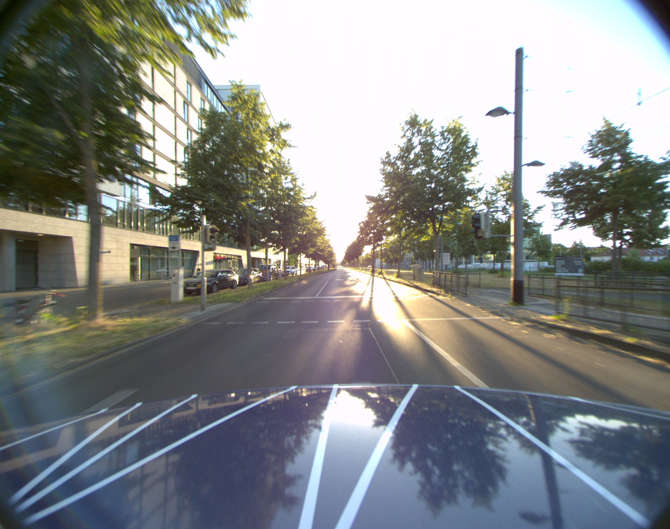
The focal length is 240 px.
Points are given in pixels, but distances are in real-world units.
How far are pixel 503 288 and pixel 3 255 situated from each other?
30.8 metres

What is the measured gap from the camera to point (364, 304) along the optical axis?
1014 centimetres

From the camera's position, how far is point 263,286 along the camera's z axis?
17.8m

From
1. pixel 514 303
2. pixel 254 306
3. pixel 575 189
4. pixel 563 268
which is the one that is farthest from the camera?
pixel 563 268

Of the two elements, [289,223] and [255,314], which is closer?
[255,314]

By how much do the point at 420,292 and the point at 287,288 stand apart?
33.4 ft

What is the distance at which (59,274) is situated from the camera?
55.1 ft

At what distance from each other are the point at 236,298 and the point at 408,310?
8.36 m

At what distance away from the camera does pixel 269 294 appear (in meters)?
14.3

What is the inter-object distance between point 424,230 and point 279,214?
12.6 m

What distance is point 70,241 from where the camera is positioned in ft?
54.2

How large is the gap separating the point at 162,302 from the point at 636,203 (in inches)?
1068

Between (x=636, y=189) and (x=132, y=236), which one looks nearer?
(x=636, y=189)

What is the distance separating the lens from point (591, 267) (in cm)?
3695

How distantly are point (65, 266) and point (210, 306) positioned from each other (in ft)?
50.2

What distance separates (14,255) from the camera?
46.4 ft

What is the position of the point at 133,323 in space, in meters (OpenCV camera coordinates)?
(-5.99, 1.68, 6.96)

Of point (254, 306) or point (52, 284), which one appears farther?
point (52, 284)

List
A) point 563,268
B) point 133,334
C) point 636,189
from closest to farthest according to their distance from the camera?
point 133,334 → point 636,189 → point 563,268

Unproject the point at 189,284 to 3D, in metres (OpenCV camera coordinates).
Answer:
(-8.22, 0.94, 13.15)

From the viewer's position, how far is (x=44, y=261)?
16668mm

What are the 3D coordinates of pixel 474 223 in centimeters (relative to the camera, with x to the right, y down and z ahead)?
(471, -150, 804)

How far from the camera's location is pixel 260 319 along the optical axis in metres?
7.64
